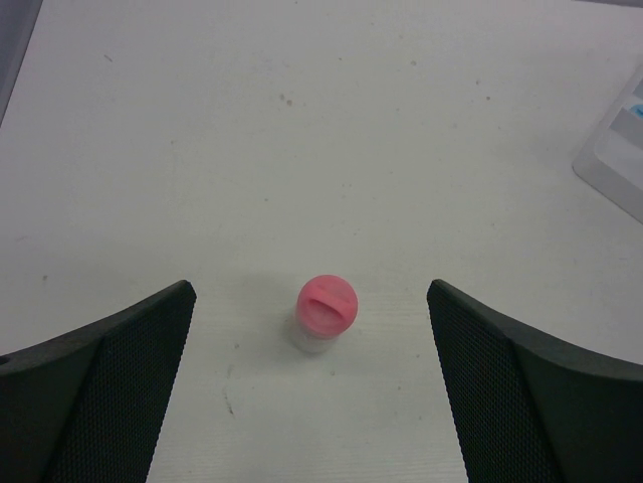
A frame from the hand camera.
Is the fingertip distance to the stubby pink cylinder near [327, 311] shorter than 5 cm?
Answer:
Nope
